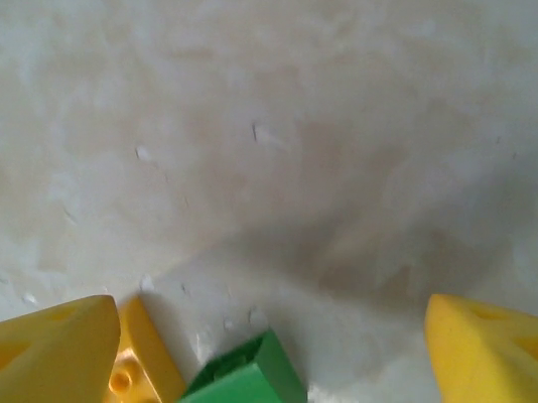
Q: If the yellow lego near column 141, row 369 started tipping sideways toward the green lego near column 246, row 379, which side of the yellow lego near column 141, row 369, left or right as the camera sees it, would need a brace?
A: right
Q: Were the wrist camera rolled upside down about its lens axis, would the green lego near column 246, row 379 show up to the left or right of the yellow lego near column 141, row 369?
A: left
